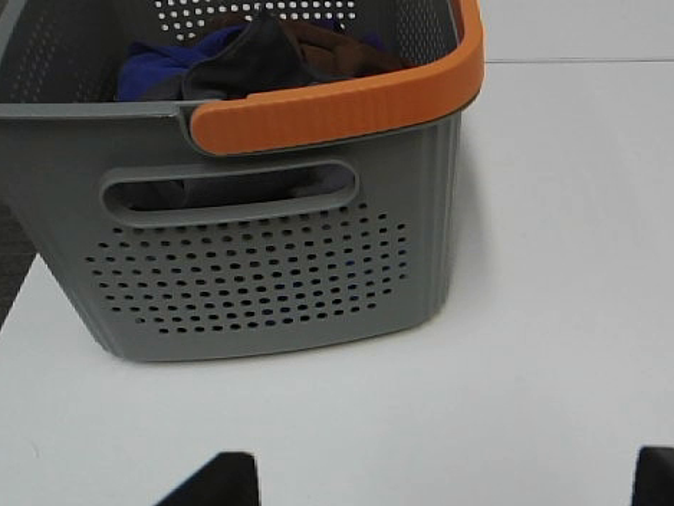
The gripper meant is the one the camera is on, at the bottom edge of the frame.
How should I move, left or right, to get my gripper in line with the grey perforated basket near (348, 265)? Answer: left
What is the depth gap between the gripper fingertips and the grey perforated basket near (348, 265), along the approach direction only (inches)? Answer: roughly 11.3 in
